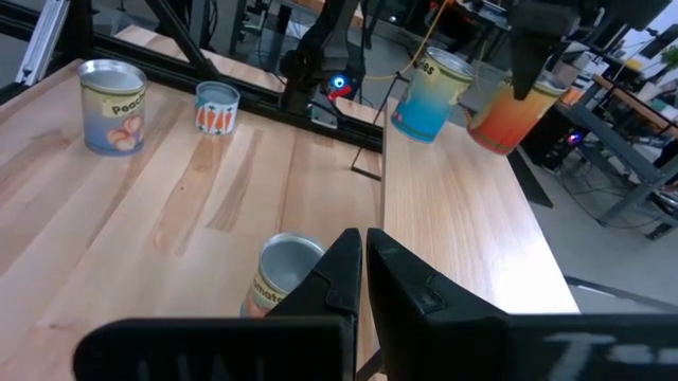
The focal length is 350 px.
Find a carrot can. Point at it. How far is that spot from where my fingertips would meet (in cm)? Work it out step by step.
Where the fingertips would meet: pixel (369, 249), depth ~ 10.9 cm
Carrot can: pixel (510, 116), depth ~ 40.3 cm
Forward = object depth - fingertip depth = 40.3 - 10.9 = 29.4 cm
Right of the fingertips ~ 19.4 cm
Down from the fingertips ~ -10.5 cm
Distance = sqrt(forward**2 + right**2 + down**2) = sqrt(29.4**2 + 19.4**2 + (-10.5)**2) = 36.8 cm
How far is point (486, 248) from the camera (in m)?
0.330
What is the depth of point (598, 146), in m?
3.430
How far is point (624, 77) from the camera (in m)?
3.411
